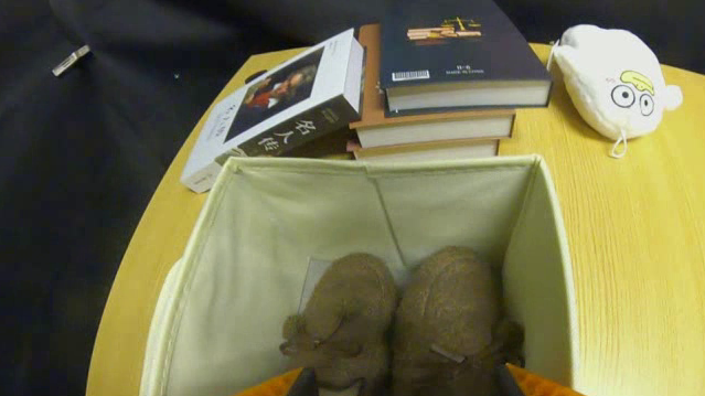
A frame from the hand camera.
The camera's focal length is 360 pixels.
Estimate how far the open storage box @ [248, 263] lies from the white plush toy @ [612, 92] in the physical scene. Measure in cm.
42.5 cm

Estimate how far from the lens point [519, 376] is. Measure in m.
0.115 m

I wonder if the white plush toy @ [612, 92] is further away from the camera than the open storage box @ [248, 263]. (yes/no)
yes

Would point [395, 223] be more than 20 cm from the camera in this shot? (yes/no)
yes

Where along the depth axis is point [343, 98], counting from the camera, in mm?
337 mm

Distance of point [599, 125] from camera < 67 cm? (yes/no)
yes

